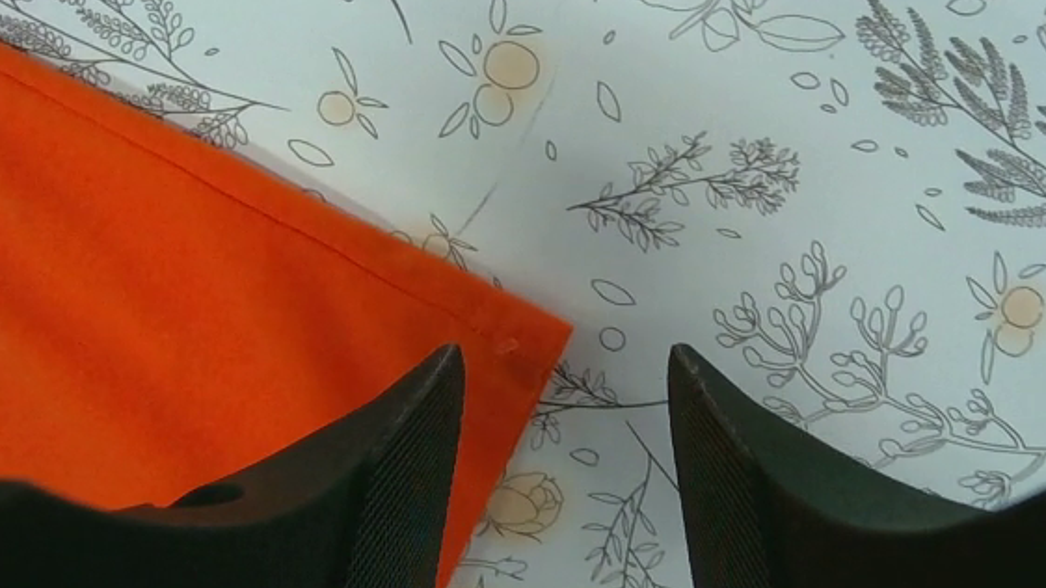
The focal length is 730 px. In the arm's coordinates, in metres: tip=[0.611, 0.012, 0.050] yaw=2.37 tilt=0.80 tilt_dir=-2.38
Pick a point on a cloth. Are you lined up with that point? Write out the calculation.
Cloth: at (183, 313)
Spot straight below the gripper: (560, 338)
Error right in the image ≈ -0.090 m
Error up in the image ≈ 0.005 m
Image right, in the arm's axes = (cos(yaw), sin(yaw)) = (cos(2.37), sin(2.37)) = (-0.717, 0.697)
Image up, in the arm's axes = (-sin(yaw), cos(yaw)) = (-0.697, -0.717)
Move = error right * image right + error up * image up = -0.090 * (-0.717, 0.697) + 0.005 * (-0.697, -0.717) = (0.061, -0.066) m
Target = tip + move = (0.611, 0.012) + (0.061, -0.066) = (0.672, -0.054) m
Distance to move = sqrt(0.061^2 + (-0.066)^2) = 0.090 m
Lined up (within 0.02 m)? 0.090 >= 0.02, so no
